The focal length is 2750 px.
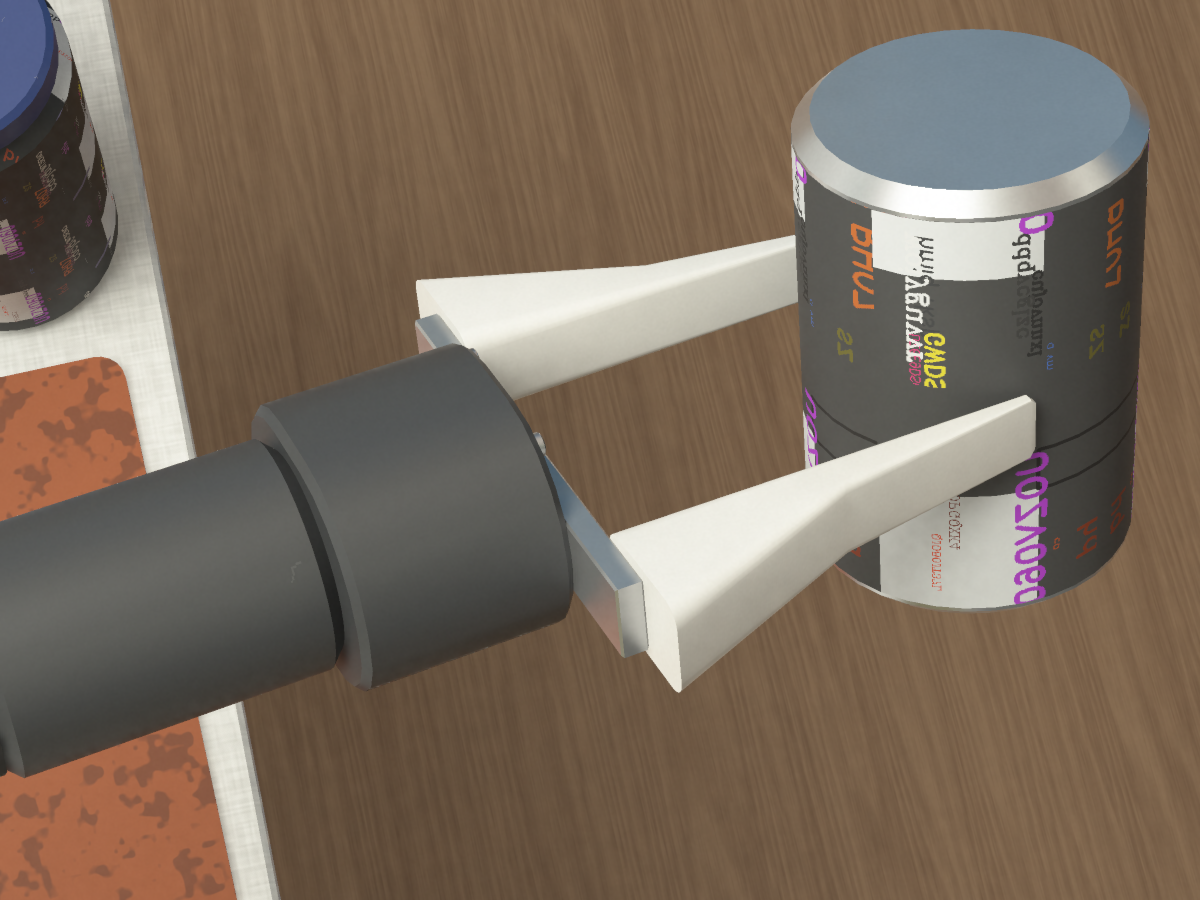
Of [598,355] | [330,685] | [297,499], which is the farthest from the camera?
[330,685]

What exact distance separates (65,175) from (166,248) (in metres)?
0.999

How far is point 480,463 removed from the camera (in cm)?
53.8

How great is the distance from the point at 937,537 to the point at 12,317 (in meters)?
0.440

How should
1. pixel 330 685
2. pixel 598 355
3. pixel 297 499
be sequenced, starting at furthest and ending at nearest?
pixel 330 685 → pixel 598 355 → pixel 297 499

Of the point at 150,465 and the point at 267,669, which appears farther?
the point at 150,465

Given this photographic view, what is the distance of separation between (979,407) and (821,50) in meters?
1.387

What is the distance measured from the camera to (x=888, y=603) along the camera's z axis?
5.915ft

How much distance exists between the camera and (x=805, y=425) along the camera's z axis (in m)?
0.614

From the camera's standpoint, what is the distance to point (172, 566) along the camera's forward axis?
52.6 cm

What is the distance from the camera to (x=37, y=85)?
2.684 feet

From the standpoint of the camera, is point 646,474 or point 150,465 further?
point 646,474

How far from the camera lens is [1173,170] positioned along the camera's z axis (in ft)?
6.274

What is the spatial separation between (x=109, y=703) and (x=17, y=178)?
0.351 m

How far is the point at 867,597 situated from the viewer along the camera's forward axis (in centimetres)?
180.4

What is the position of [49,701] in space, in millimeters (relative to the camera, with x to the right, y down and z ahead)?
(-104, 48, 520)

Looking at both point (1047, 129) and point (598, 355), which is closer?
point (1047, 129)

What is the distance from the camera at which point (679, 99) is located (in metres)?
1.910

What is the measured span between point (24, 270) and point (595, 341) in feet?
1.140

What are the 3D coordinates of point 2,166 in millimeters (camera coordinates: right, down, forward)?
(-180, -86, 829)

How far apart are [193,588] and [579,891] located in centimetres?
123.4

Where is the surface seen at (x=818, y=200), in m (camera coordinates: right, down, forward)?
(0.045, -0.051, 0.563)

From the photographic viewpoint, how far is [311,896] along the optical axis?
1.724 metres
